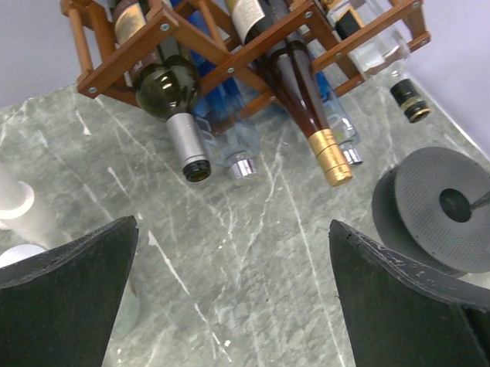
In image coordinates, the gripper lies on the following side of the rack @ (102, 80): right.
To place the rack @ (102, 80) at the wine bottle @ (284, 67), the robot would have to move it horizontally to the right in the image.
